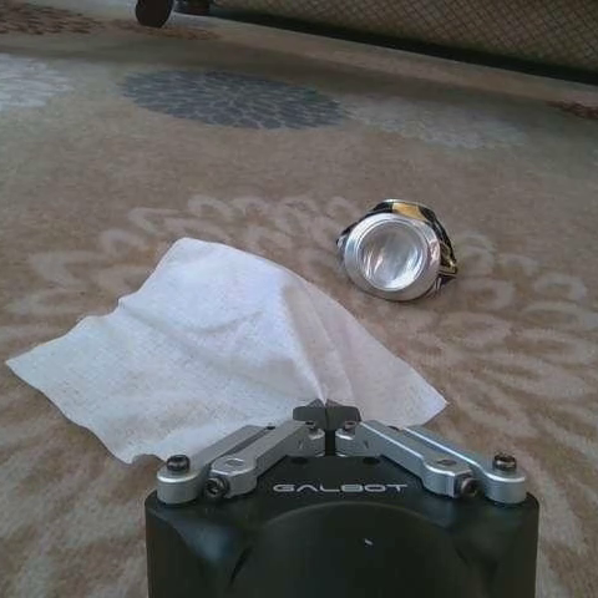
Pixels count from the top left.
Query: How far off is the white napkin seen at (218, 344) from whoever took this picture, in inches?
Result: 10.2 inches
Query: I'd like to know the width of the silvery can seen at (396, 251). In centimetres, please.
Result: 7.8 centimetres
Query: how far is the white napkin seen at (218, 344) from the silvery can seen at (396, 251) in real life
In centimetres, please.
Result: 14.8 centimetres
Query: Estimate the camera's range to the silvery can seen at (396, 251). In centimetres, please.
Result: 33.9 centimetres
